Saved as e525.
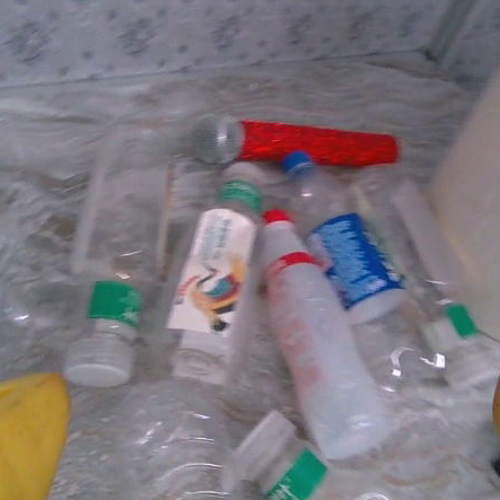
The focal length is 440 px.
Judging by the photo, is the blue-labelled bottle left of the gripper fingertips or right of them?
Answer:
right
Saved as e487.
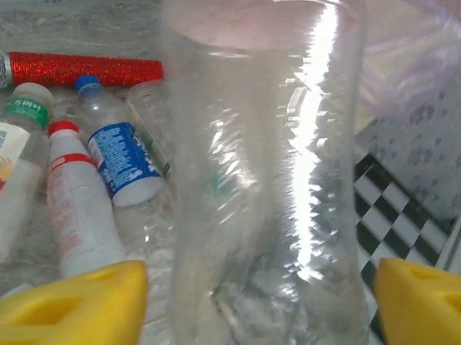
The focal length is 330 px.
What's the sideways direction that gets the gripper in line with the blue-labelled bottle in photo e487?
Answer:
left
